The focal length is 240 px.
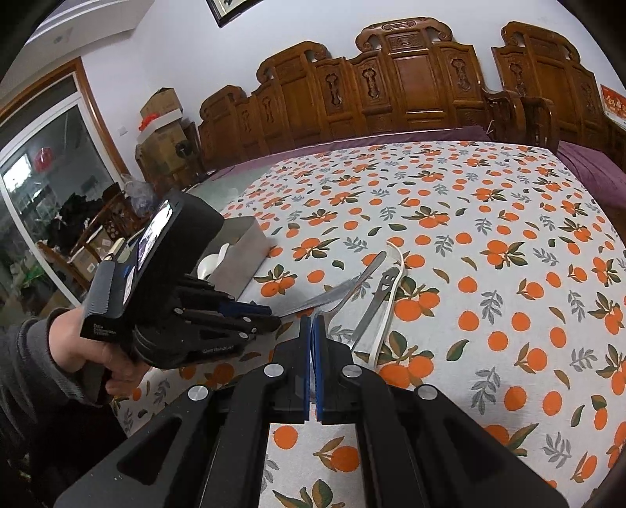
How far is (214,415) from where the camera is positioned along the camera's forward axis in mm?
63

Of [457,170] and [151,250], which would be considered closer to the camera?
[151,250]

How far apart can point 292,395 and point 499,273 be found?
0.770ft

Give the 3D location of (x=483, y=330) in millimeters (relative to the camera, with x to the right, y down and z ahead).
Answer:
(146, 57, 161)

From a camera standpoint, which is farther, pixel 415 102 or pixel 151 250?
pixel 415 102

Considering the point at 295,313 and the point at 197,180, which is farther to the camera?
the point at 197,180

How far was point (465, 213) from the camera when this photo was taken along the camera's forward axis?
0.902 ft

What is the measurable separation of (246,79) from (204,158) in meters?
0.843

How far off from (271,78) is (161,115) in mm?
1143

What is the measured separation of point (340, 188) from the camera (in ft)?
1.455

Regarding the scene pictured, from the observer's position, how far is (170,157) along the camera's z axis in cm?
163.7

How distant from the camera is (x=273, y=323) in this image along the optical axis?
23.3 cm

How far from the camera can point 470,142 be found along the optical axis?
0.454 m

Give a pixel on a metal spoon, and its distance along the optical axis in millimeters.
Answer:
(363, 279), 253 millimeters

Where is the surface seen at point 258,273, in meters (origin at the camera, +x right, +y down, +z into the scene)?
(-0.074, 0.014, 0.328)

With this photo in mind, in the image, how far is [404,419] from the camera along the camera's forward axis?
0.209ft

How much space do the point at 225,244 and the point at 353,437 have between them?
36.4 centimetres

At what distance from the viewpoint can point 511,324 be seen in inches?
5.95
